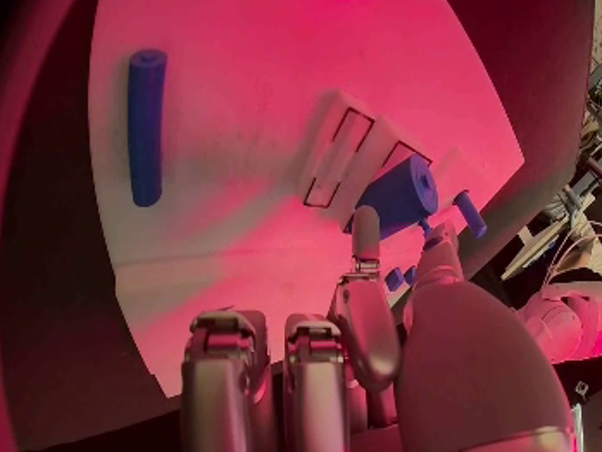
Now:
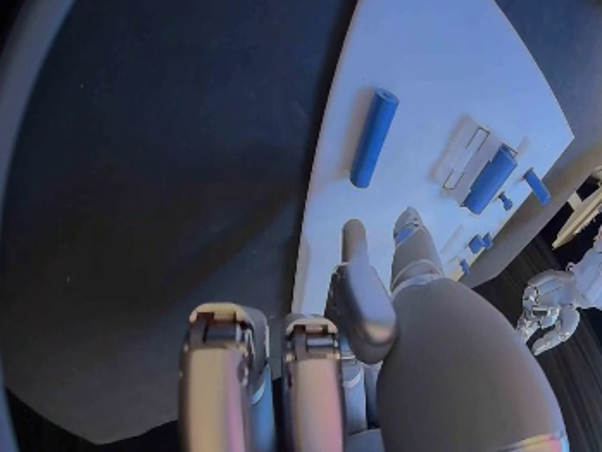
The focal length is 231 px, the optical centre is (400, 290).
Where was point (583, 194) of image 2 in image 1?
[534, 229]
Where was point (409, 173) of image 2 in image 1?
[254, 184]
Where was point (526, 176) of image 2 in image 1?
[458, 200]
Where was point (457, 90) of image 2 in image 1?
[313, 53]
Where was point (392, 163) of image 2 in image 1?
[218, 169]
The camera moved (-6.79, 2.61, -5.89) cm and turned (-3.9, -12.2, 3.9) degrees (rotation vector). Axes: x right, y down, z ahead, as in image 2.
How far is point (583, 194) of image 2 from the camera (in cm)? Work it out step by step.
In image 1: (534, 229)
Lens distortion: too large to triangulate
Estimated depth ≈ 132.9 cm
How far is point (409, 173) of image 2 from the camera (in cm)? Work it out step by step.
In image 1: (254, 184)
Lens distortion: too large to triangulate
Estimated depth ≈ 18.0 cm
